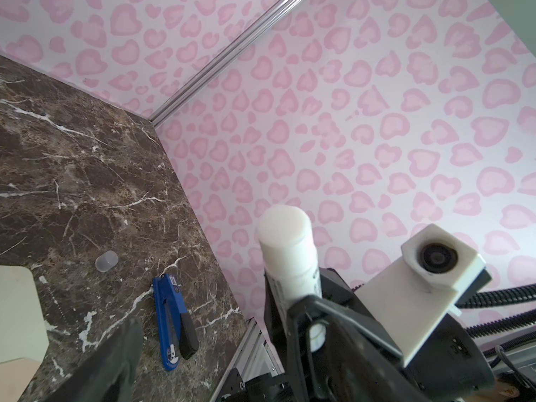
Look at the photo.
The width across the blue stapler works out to 7 centimetres.
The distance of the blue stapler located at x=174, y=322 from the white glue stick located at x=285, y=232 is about 40 centimetres.
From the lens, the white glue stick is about 10 centimetres away.
